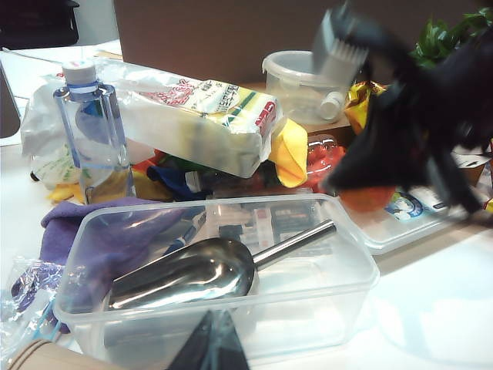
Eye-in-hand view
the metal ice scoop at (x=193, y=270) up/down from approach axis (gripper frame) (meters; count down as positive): 0.196
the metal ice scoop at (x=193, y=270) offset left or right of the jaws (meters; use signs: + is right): -0.060
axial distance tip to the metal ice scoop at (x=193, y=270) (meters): 0.235
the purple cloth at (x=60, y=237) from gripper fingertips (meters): 0.379
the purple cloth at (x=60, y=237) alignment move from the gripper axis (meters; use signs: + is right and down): -0.216, 0.171
